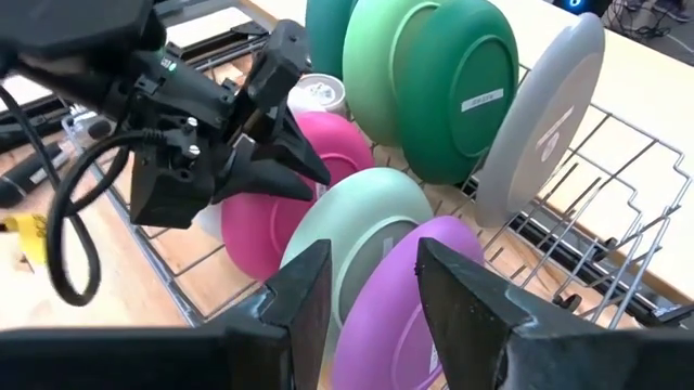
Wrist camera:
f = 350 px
(1) How close are the fingertips to the pink plate at [261, 217], distance-wise? Use centimeters. A rough figure will do. Answer in JSON.
Solution: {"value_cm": 21}
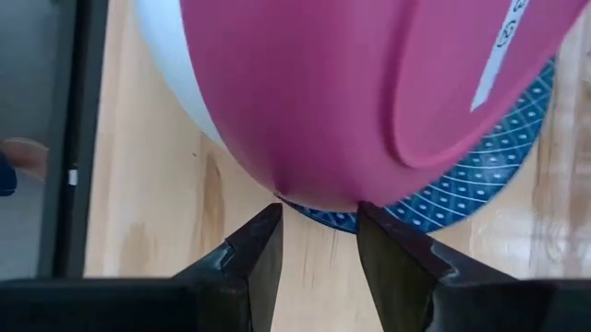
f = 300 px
(2) How close are the fingertips to the blue-patterned plate at [456, 195], distance-wise? Use centimeters. A rough figure will do. Answer in JSON.
Solution: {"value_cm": 10}
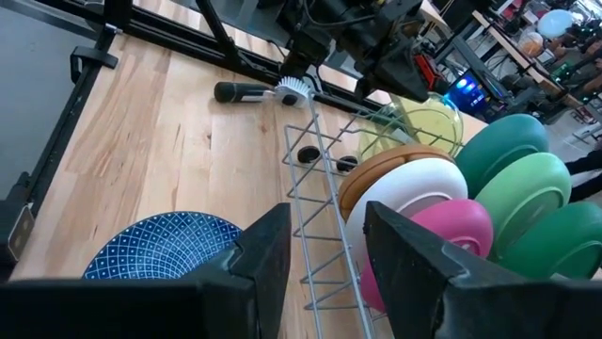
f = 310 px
(3) How close are the fingertips to the pink plate at [456, 219], distance-wise? Use centimeters. A rough figure will do. Answer in JSON.
Solution: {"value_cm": 30}
